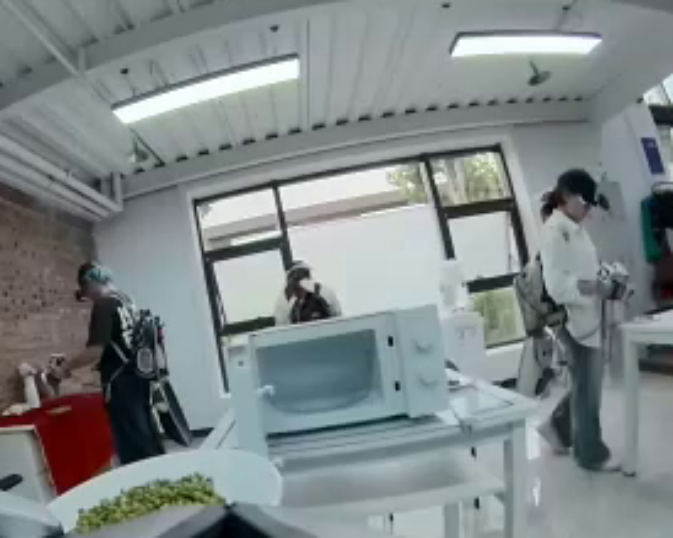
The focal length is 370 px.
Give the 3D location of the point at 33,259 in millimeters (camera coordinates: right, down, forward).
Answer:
(-2308, -143, 2278)

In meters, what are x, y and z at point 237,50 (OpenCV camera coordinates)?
(-0.581, -1.455, 2.260)

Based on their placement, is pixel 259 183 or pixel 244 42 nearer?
pixel 244 42

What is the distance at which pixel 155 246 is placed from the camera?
135.20 inches

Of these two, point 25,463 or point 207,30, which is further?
point 207,30

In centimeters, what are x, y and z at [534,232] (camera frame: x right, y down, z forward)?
(207.8, -40.9, 393.3)

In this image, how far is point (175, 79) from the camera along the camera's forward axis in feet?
7.625

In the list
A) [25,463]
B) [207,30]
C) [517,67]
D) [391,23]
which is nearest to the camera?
[25,463]

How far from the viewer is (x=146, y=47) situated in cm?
175.2

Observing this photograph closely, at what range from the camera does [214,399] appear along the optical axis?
3.348 metres

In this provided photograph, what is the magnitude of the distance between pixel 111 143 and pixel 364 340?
3.023 meters

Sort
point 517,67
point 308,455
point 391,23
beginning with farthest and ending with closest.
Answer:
point 517,67 → point 391,23 → point 308,455

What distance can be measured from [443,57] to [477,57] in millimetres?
331

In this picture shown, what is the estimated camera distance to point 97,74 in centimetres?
178.4

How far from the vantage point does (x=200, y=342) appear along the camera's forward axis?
3.396m

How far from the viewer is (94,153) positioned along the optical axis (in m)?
2.799

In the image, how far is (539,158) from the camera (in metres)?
3.998

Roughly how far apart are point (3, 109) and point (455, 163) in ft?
13.352

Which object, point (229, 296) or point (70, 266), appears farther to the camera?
point (229, 296)

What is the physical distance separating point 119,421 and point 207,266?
223.3cm

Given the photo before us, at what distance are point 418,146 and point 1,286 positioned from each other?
396.6 centimetres

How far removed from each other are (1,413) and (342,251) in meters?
3.278

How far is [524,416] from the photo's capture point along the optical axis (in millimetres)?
754
